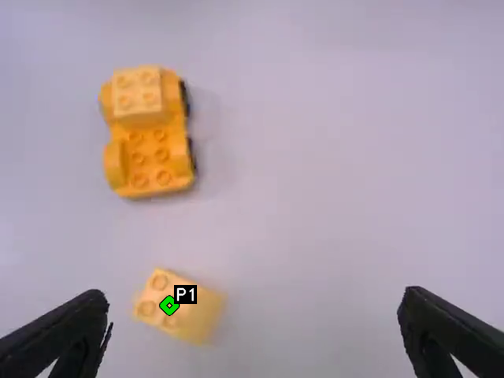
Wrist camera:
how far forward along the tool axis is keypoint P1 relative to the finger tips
Keypoint P1 is 2.3 inches ahead.
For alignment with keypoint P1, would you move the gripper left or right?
The answer is left.
